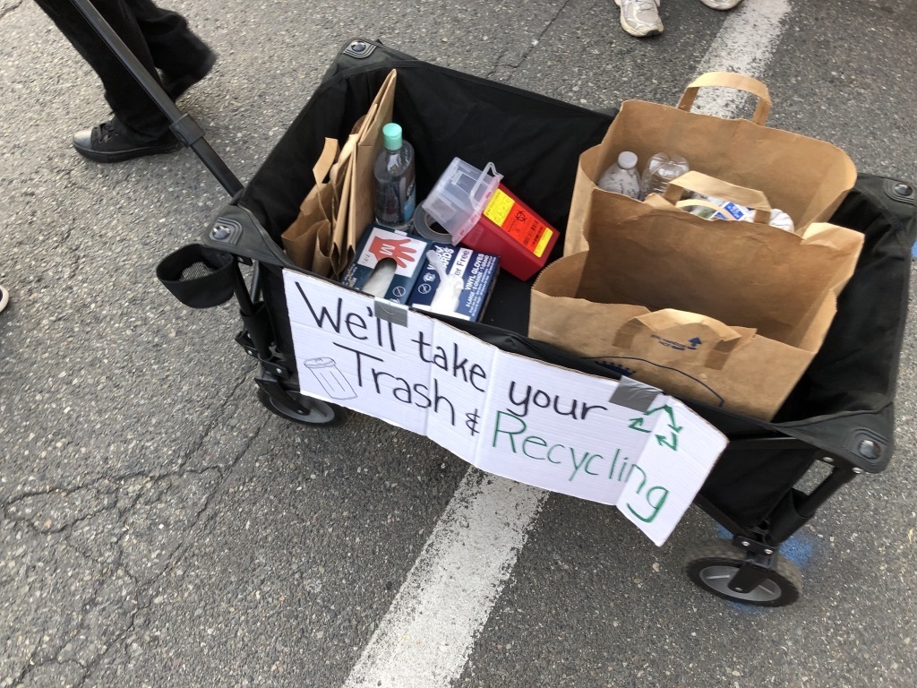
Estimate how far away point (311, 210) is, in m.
1.50
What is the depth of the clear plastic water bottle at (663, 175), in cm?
158.3
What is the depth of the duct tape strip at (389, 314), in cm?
126.1
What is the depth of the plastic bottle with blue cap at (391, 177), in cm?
177.0
